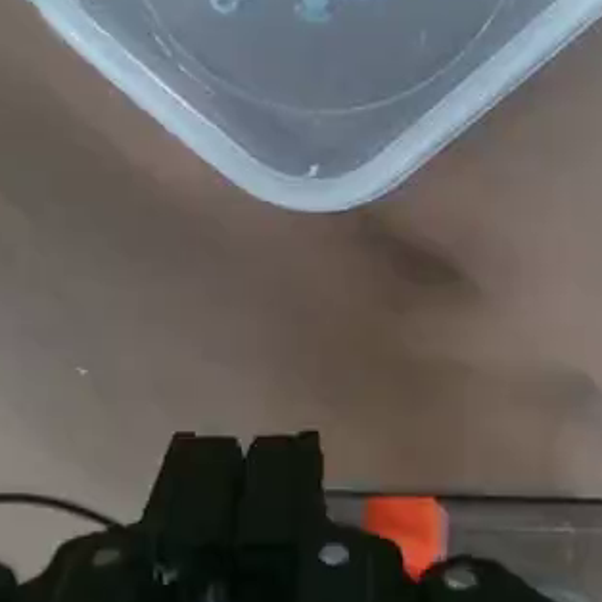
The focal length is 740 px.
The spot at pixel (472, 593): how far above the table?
0.115 meters
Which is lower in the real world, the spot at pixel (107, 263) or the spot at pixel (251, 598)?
The spot at pixel (107, 263)
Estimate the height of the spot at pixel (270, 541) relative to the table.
0.106 meters
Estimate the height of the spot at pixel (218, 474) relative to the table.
0.090 meters
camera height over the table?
0.174 meters
